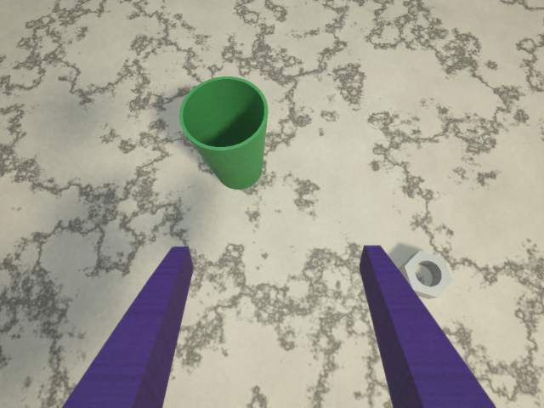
**Question:** How far is the nut at pixel column 433, row 268 from where the picture was taken, in centimeters? Tell me briefly.
**Answer:** Somewhere near 31.0 cm.

**Question:** Checking: how far is the cup at pixel column 225, row 125 from the spot at column 39, row 194, in centimeters? Tell me briefly.
**Answer:** About 23.1 cm, straight-line.

**Question:** Which sits further from the lens, the spot at column 149, row 166 or the spot at column 232, row 96? Tell me briefly.
**Answer:** Looks like the spot at column 149, row 166.

